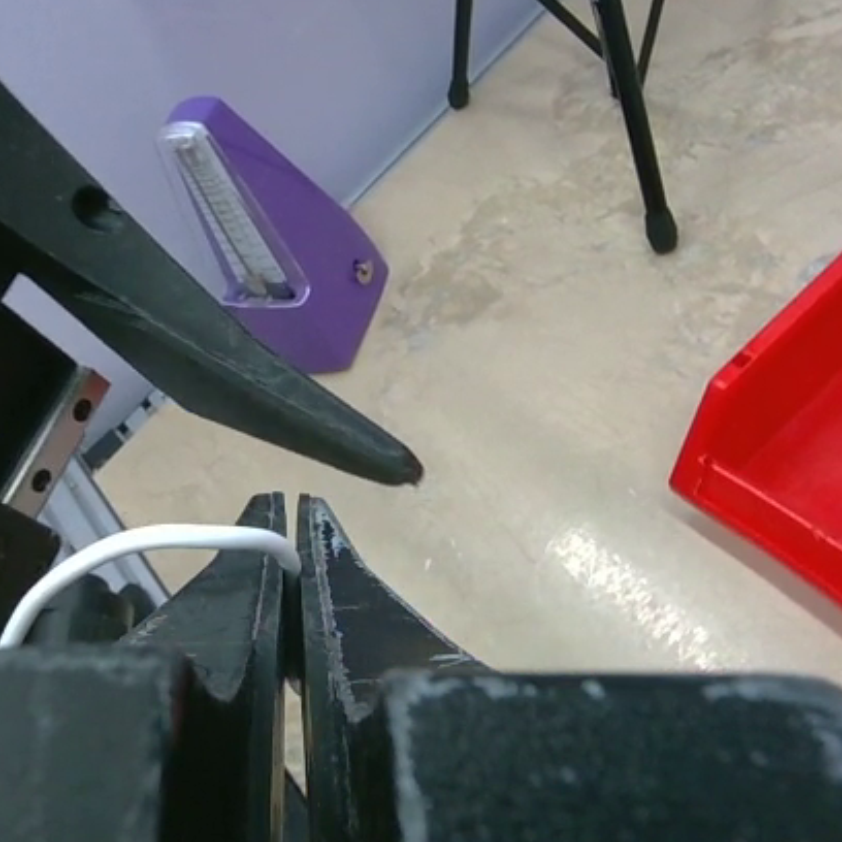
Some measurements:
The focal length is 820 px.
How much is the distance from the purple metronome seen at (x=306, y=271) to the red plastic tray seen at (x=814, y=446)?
32.3 centimeters

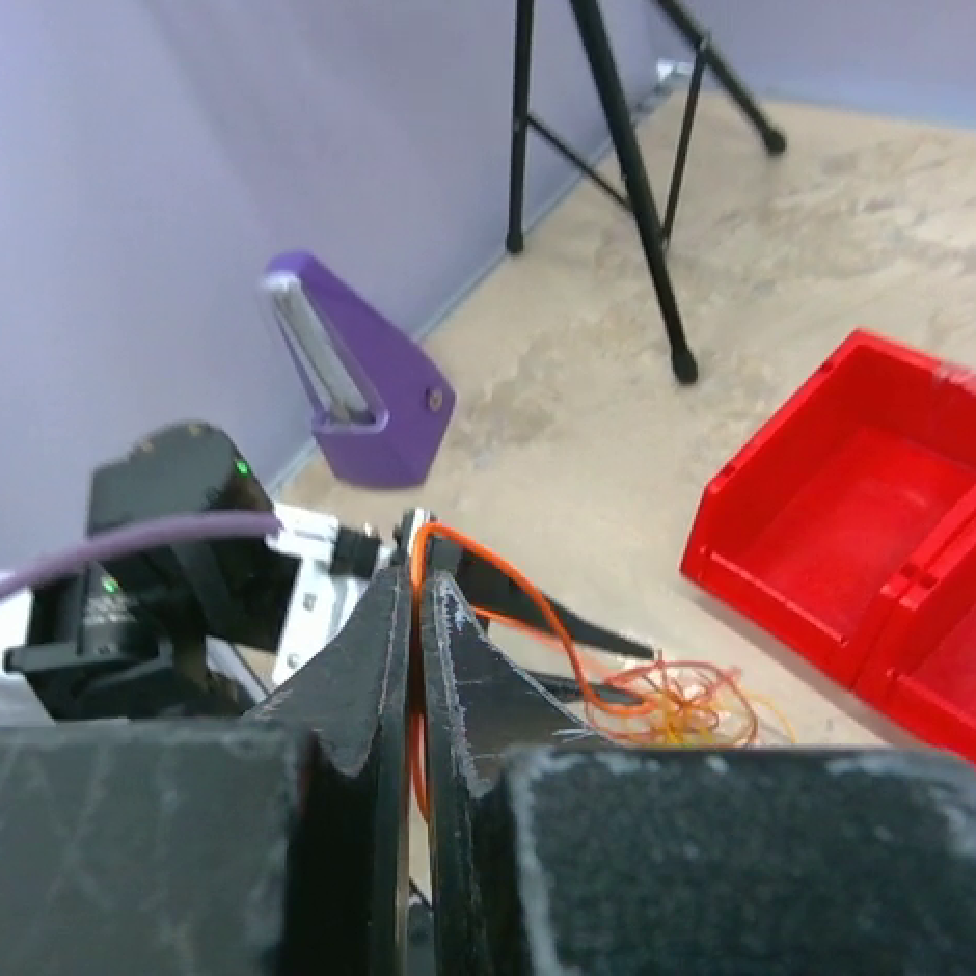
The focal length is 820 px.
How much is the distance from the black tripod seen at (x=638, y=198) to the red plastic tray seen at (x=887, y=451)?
23.6 centimeters

